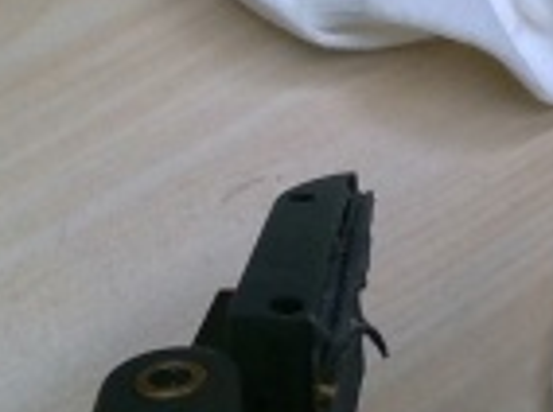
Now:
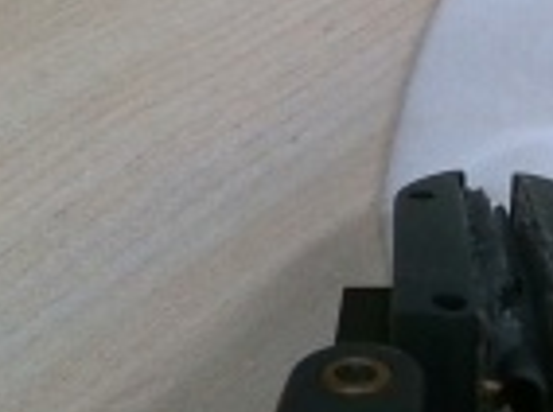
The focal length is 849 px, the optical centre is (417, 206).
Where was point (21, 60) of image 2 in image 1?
[192, 247]
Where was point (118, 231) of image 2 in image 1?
hidden
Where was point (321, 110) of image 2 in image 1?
[426, 306]
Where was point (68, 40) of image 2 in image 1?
[229, 233]
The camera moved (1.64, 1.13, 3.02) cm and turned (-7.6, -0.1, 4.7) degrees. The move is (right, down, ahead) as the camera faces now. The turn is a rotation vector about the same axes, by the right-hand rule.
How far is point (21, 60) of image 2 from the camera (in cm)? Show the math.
In image 1: (192, 247)
Lens distortion: small
Without the rotation = (192, 247) rotated by (7.6, 0.1, -4.7) degrees = (193, 153)
Disparity in x = 193 - 21 = 172 px
Pixels from centre = 193 - 417 = -224 px
Depth = (focal length × move right - pixels from centre × move ahead) / disparity = (849 × 1.64 - (-224) × 3.02) / 172 = (1392.36 - (-676.48)) / 172 = 2068.84 / 172 = 12.0 cm
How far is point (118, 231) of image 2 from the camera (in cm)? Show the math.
In image 1: hidden, so can't triangulate
Depth by eye ≈ 11.2 cm
